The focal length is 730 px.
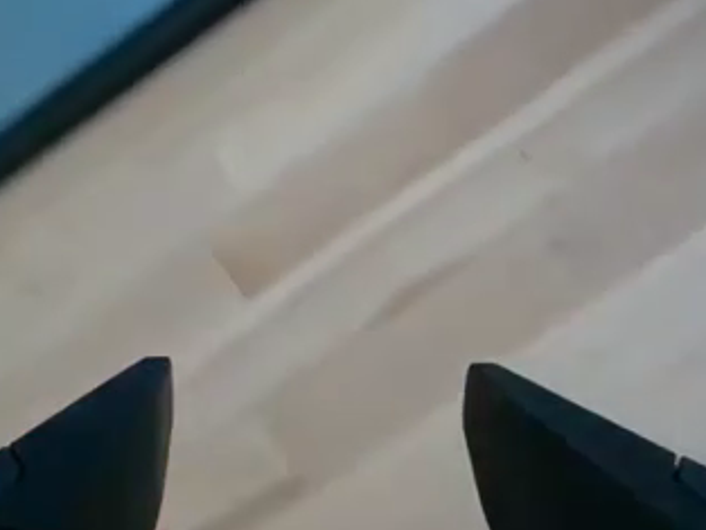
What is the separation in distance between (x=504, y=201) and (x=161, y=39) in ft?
0.679

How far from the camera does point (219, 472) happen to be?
1.116 feet

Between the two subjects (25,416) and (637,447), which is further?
(25,416)

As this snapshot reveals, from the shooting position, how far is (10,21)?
4.999 ft

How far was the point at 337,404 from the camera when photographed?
342 millimetres

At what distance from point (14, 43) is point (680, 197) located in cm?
152.3

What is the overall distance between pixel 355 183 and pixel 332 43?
83 mm

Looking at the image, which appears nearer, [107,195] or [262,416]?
[262,416]

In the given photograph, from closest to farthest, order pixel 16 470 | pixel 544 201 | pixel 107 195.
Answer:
pixel 16 470 → pixel 544 201 → pixel 107 195

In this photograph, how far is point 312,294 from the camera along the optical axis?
0.358 metres

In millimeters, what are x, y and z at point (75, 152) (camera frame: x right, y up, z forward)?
(-159, 65, 399)

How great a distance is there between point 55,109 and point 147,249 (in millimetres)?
102

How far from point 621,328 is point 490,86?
0.433 feet

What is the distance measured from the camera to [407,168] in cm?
37.0

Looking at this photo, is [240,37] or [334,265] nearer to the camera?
[334,265]

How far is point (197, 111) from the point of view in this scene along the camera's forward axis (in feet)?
1.298

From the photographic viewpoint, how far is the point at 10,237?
1.279 ft

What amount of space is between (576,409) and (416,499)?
0.250 metres

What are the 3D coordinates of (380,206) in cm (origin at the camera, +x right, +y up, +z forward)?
(1.2, 2.9, 36.7)

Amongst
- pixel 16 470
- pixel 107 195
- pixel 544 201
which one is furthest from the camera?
pixel 107 195

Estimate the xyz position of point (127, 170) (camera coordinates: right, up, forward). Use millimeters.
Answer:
(-125, 53, 391)

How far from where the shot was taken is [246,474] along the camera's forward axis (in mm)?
338

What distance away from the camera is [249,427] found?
0.345m
